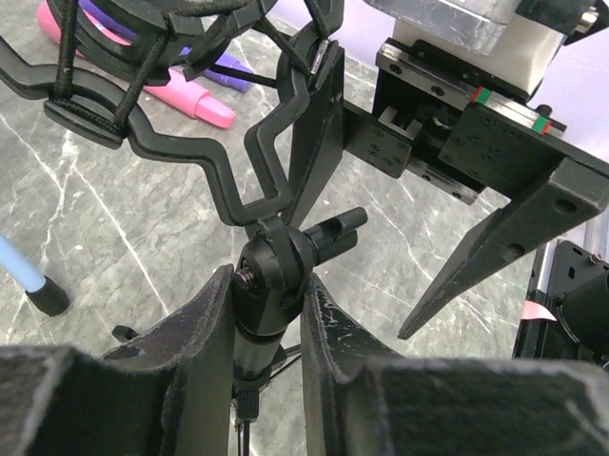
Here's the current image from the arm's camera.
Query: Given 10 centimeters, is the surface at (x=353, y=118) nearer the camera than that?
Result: No.
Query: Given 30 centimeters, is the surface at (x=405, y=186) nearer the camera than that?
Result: No.
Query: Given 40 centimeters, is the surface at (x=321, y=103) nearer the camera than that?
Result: Yes.
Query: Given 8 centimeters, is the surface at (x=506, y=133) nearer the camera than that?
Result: No.
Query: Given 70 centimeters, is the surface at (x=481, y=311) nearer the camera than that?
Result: Yes.
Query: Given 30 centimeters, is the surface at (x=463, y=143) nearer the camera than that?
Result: Yes.
